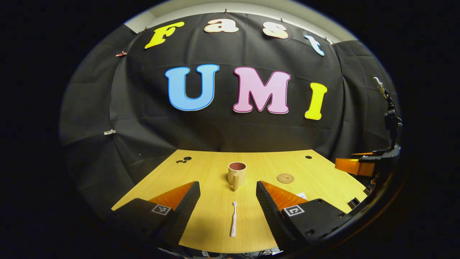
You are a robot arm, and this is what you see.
Does the beige cup near <237, 174> surpass 10 cm in width? Write 1 for yes and 0 for no.
0
Tell me the distance from the viewpoint to the round cork coaster near <285, 178>. (in centimetres)
About 46.8 cm
The wooden desktop near <212, 168> vs the beige cup near <237, 174>, which is nearer the lens?
The beige cup
